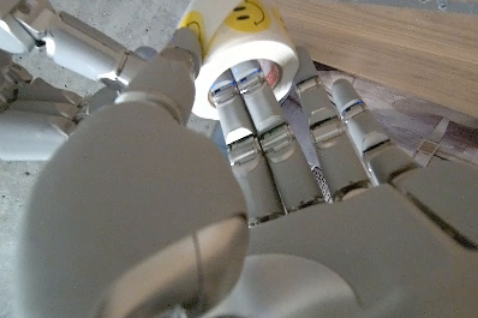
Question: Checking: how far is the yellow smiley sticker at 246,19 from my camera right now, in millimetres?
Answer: Maybe 139 mm.

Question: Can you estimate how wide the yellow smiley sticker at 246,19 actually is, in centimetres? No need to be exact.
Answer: I'd estimate 2 cm.

